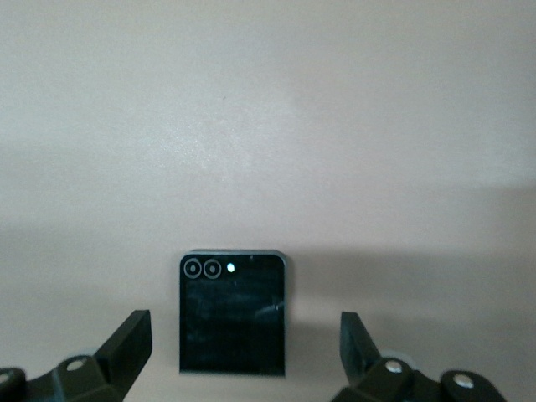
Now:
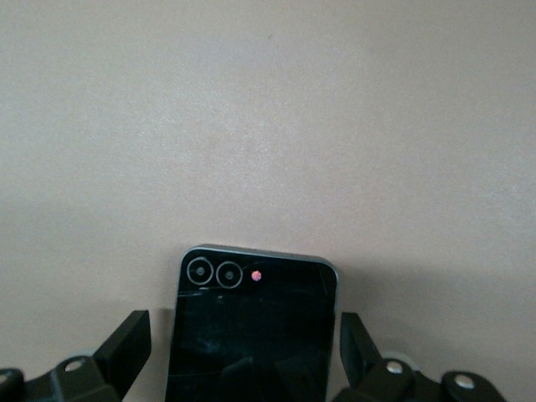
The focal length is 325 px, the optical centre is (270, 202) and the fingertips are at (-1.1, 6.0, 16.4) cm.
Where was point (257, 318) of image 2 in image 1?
[234, 296]
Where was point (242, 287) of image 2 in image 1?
[221, 276]
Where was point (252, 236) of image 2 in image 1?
[227, 240]
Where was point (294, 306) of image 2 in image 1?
[257, 286]
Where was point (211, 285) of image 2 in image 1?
[201, 277]
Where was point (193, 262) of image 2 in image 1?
[187, 263]
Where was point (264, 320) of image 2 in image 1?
[238, 297]
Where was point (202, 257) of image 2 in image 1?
[193, 258]
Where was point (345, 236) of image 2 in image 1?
[292, 233]
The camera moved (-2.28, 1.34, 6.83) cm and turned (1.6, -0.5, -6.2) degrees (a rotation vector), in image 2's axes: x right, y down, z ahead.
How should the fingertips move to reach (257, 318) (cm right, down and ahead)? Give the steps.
In image 1: (234, 296)
Lens distortion: small
Corrected for the turn = (234, 296) rotated by (-1.6, 0.5, 6.2) degrees = (226, 301)
Disparity in x = 226 - 257 = -31 px
Pixels from centre = 226 - 270 = -44 px
Depth = (focal length * move right - pixels from centre * move ahead) / disparity = (325 * (-2.28) - (-44) * 6.83) / (-31) = (-741 - (-300.52)) / (-31) = -440.48 / (-31) = 14.2 cm
Right of the camera = (x - centre x) * depth / focal length = (257 - 270) * 14.2 / 325 = -0.6 cm
Down from the camera = (y - centre y) * depth / focal length = (318 - 202) * 14.2 / 325 = 5.1 cm
Offset = (right, down, depth) - fingertips = (-0.6, 5.1, 14.2) - (-1.1, 6.0, 16.4) = (0.5, -0.9, -2.2) cm
Between the fingers? maybe
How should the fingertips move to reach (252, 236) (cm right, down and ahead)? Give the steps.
In image 1: (227, 240)
Lens distortion: small
Corrected for the turn = (227, 240) rotated by (-1.6, 0.5, 6.2) degrees = (225, 244)
Disparity in x = 225 - 252 = -27 px
Pixels from centre = 225 - 270 = -45 px
Depth = (focal length * move right - pixels from centre * move ahead) / disparity = (325 * (-2.28) - (-45) * 6.83) / (-27) = (-741 - (-307.35)) / (-27) = -433.65 / (-27) = 16.1 cm
Right of the camera = (x - centre x) * depth / focal length = (252 - 270) * 16.1 / 325 = -0.9 cm
Down from the camera = (y - centre y) * depth / focal length = (236 - 202) * 16.1 / 325 = 1.7 cm
Offset = (right, down, depth) - fingertips = (-0.9, 1.7, 16.1) - (-1.1, 6.0, 16.4) = (0.2, -4.3, -0.3) cm
Between the fingers? no
